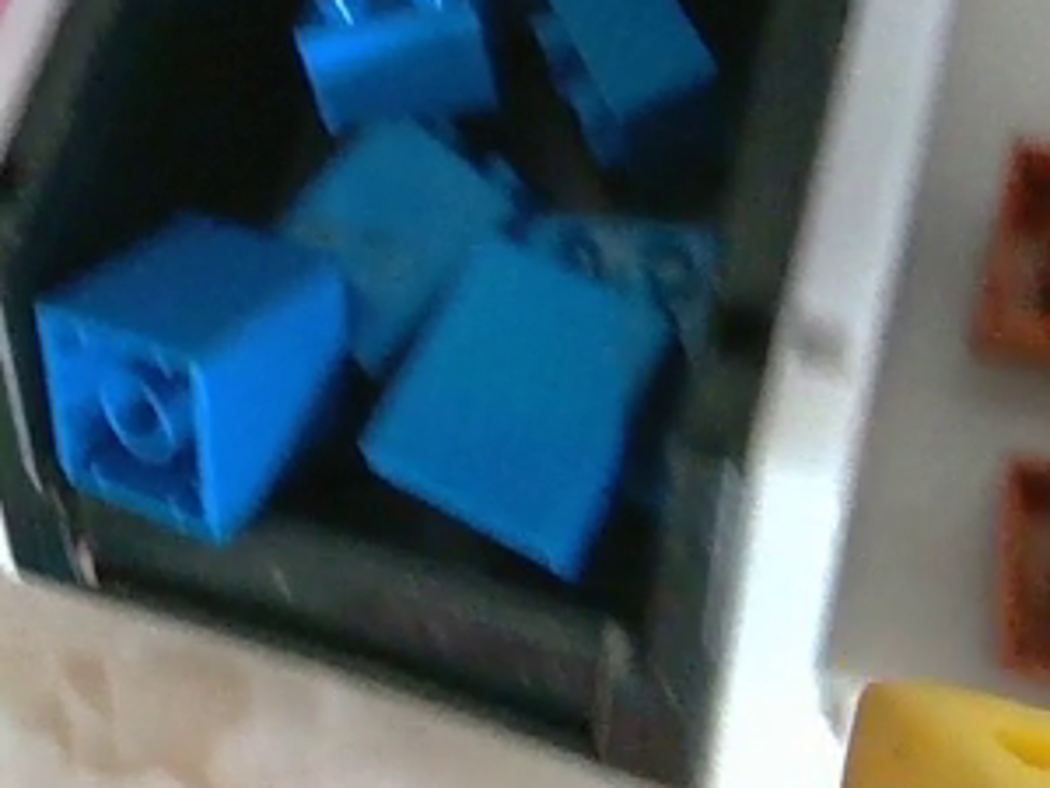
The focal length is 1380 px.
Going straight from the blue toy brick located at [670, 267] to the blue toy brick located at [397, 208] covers 47 millimeters.
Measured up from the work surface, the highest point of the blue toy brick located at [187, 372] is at 72 millimeters.
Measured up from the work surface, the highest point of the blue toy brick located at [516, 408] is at 59 millimeters.
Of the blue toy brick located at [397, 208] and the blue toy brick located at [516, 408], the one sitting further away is the blue toy brick located at [397, 208].
